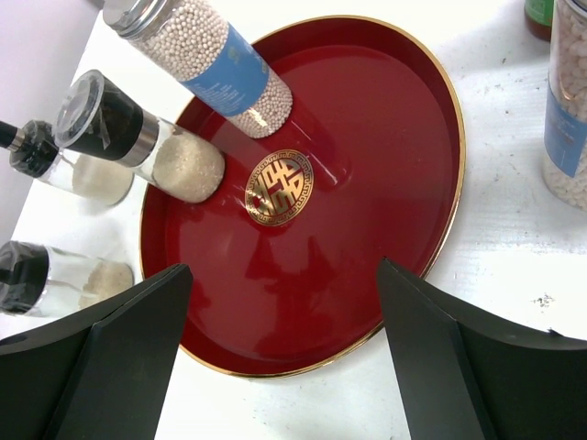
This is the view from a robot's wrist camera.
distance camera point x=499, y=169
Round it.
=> Maybe 22 centimetres.
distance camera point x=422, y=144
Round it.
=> Maybe 25 centimetres.
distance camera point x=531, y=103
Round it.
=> Maybe 23 centimetres.
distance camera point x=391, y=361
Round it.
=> Maybe 22 centimetres.
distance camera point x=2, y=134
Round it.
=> Maybe 35 centimetres.
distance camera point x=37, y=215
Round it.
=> Maybe 56 centimetres.
